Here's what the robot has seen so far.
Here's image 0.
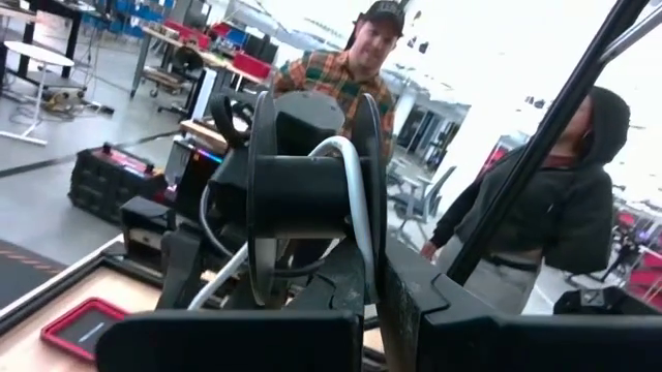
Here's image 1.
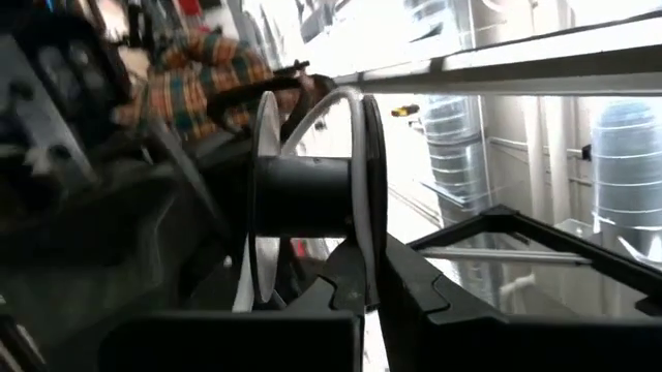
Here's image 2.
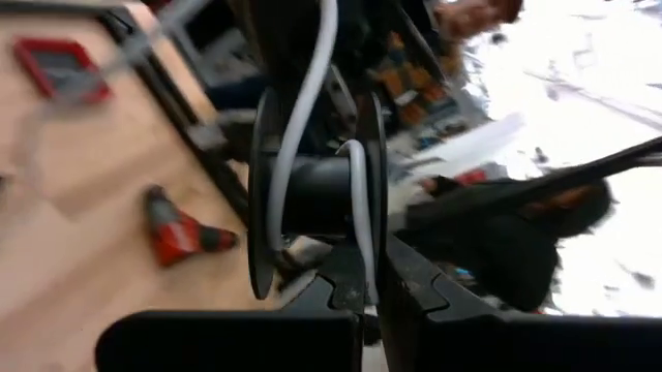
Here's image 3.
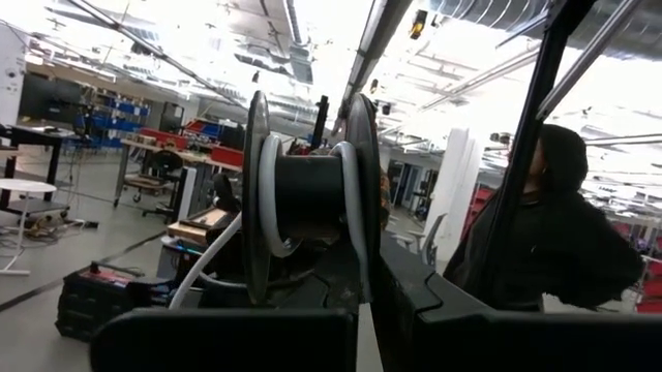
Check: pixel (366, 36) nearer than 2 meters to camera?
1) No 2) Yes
1
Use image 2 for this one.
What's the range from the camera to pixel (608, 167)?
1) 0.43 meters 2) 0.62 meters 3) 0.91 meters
2
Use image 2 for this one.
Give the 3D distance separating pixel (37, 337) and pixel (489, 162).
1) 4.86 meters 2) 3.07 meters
1
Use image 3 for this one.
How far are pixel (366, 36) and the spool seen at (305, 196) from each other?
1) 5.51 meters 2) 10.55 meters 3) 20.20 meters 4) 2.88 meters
4
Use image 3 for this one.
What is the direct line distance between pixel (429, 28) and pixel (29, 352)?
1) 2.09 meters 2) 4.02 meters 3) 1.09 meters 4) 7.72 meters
2
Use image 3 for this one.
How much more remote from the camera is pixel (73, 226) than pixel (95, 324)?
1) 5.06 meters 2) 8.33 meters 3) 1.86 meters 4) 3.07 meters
3
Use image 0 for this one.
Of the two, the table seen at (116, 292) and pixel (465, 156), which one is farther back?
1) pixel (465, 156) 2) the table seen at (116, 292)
1
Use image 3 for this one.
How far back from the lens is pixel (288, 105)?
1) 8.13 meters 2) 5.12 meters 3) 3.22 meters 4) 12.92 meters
2
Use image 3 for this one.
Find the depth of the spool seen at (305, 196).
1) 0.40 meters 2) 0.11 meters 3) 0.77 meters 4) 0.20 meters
2
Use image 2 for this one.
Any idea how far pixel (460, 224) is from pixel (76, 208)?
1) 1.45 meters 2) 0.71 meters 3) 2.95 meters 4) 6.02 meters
2
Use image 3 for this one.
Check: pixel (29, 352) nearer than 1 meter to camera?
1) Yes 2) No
2
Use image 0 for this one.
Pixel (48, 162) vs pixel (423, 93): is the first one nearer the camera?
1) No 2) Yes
2
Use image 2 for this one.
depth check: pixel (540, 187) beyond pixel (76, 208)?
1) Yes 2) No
1
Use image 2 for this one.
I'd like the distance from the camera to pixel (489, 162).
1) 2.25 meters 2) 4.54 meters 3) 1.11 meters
2
